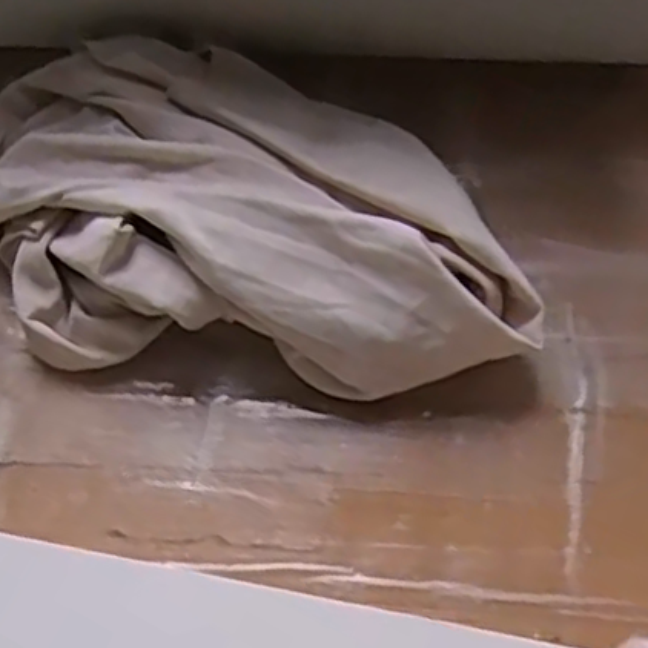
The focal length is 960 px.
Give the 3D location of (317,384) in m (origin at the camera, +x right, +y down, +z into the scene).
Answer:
(-0.003, 0.021, 0.332)

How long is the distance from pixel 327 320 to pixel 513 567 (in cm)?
9.8

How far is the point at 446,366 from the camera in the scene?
32.4 centimetres

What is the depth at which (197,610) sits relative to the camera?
284 mm

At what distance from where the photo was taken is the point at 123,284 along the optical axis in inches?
12.69

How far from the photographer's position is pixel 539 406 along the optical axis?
334 mm

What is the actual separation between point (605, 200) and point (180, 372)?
0.177m

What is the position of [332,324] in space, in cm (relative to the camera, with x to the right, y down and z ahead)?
(0.3, 0.0, 31.4)

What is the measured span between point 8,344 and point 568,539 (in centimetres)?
20.8

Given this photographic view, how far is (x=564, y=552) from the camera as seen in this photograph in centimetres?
31.1

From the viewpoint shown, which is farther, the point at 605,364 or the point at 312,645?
the point at 605,364

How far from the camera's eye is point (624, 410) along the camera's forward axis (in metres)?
0.331

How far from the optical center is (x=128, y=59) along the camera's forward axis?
37.1 cm

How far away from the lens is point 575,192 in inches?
14.93

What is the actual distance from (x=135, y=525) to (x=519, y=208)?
18.8 cm

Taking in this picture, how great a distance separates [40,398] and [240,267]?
89 millimetres

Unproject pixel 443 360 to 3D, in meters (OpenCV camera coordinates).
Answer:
(0.039, 0.012, 0.322)

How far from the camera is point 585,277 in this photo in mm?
357

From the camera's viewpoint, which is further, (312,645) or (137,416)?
(137,416)

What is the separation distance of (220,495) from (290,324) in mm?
62
